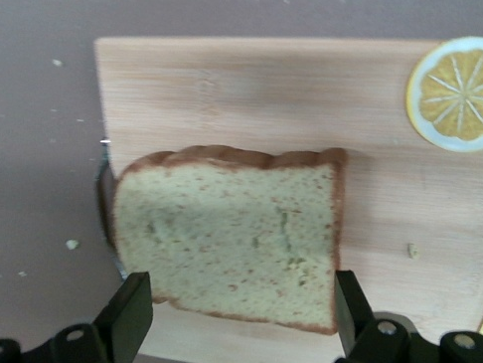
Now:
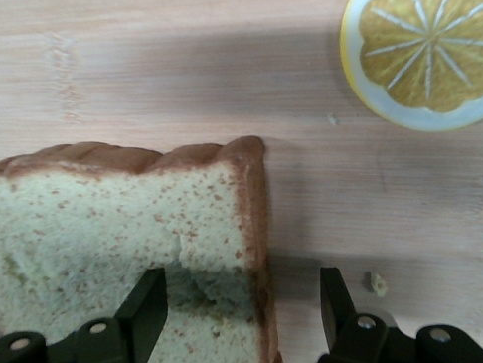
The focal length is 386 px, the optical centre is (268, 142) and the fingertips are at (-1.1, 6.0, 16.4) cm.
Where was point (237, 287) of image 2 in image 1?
[322, 249]
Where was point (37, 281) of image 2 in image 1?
[169, 243]
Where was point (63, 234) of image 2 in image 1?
[199, 208]
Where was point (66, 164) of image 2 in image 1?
[212, 160]
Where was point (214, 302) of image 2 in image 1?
[303, 259]
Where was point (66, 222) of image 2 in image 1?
[203, 200]
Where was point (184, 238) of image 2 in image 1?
[290, 214]
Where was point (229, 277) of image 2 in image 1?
[318, 241]
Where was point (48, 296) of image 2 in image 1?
[176, 254]
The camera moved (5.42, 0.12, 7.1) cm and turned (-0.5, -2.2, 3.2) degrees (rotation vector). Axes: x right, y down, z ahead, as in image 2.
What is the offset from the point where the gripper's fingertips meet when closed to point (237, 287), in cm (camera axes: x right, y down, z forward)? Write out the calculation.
Same point in image 1: (322, 249)
Lens distortion: small
Corrected for the turn = (322, 249) rotated by (0.5, 2.2, -3.2) degrees = (343, 242)
Shift in x = 343 - 237 = 106 px
Pixels from centre = 343 - 268 = 75 px
Depth = (focal length · move right - pixels from centre · move ahead) / shift = (386 · 5.42 - 75 · 7.1) / 106 = (2092.12 - 532.5) / 106 = 1559.62 / 106 = 14.7 cm
Right of the camera = (x - centre x) · depth / focal length = (237 - 268) · 14.7 / 386 = -1.2 cm
Down from the camera = (y - centre y) · depth / focal length = (287 - 142) · 14.7 / 386 = 5.5 cm
Offset = (right, down, depth) - fingertips = (-1.2, 5.5, 14.7) - (-1.1, 6.0, 16.4) = (-0.1, -0.5, -1.7) cm
Would closing now pinch that exact spot? yes
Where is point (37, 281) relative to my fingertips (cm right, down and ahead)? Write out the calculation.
Same point in image 1: (169, 243)
Lens distortion: small
Corrected for the turn = (169, 243) rotated by (0.5, 2.2, -3.2) degrees = (190, 243)
Shift in x = 190 - 37 = 153 px
Pixels from centre = 190 - 268 = -78 px
Depth = (focal length · move right - pixels from centre · move ahead) / shift = (386 · 5.42 - (-78) · 7.1) / 153 = (2092.12 - (-553.8)) / 153 = 2645.92 / 153 = 17.3 cm
Right of the camera ≈ -10.5 cm
Down from the camera ≈ 6.3 cm
Offset = (right, down, depth) - fingertips = (-10.5, 6.3, 17.3) - (-1.1, 6.0, 16.4) = (-9.4, 0.3, 0.9) cm
Would closing now pinch that exact spot? no
